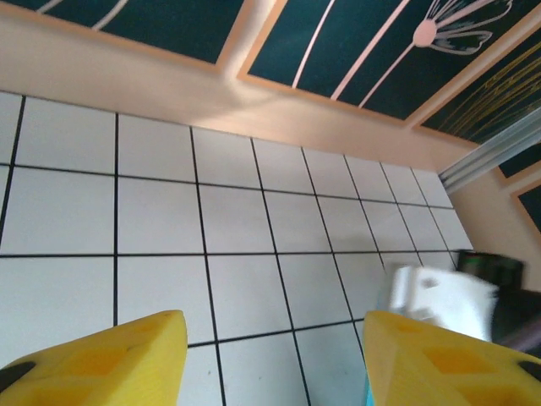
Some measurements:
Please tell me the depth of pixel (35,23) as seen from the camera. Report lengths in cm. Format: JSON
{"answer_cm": 32}
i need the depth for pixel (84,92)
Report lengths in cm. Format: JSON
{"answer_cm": 40}
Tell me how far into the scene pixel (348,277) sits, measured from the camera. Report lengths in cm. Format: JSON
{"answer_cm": 49}
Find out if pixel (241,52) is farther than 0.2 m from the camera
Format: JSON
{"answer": true}
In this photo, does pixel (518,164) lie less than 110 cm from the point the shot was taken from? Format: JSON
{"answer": true}
